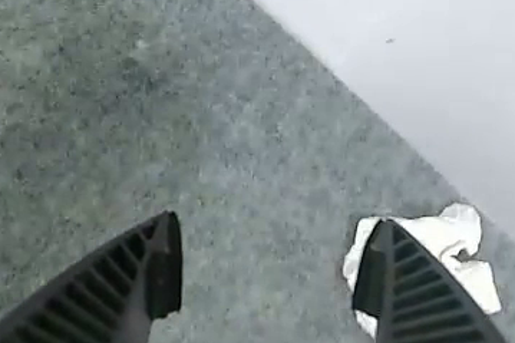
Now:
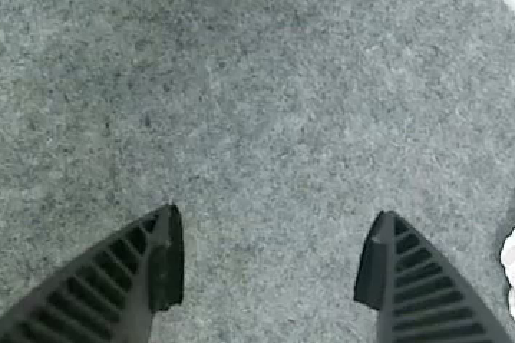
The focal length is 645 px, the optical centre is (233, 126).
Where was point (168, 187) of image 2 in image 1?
[40, 231]
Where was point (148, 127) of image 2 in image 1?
[20, 179]
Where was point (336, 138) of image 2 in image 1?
[192, 180]
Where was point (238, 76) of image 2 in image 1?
[101, 133]
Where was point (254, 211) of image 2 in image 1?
hidden
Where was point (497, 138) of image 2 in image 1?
[330, 174]
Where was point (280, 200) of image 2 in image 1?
hidden
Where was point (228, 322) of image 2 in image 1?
out of view
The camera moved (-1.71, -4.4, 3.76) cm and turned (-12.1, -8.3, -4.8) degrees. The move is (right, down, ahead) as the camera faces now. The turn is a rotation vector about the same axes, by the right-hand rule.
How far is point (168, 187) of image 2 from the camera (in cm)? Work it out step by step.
Same point in image 1: (40, 231)
Lens distortion: small
Without the rotation = (40, 231) rotated by (12.1, 8.3, 4.8) degrees = (138, 81)
Disparity in y = 81 − 187 = -106 px
Pixels from centre = 81 − 126 = -45 px
Depth = (focal length × move down − pixels from centre × move ahead) / disparity = (645 × (-4.4) − (-45) × 3.76) / (-106) = (-2838 − (-169.2)) / (-106) = -2668.8 / (-106) = 25.2 cm
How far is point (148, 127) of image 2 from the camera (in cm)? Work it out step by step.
Same point in image 1: (20, 179)
Lens distortion: small
Without the rotation = (20, 179) rotated by (12.1, 8.3, 4.8) degrees = (121, 29)
Disparity in y = 29 − 127 = -98 px
Pixels from centre = 29 − 126 = -97 px
Depth = (focal length × move down − pixels from centre × move ahead) / disparity = (645 × (-4.4) − (-97) × 3.76) / (-98) = (-2838 − (-364.72)) / (-98) = -2473.28 / (-98) = 25.2 cm
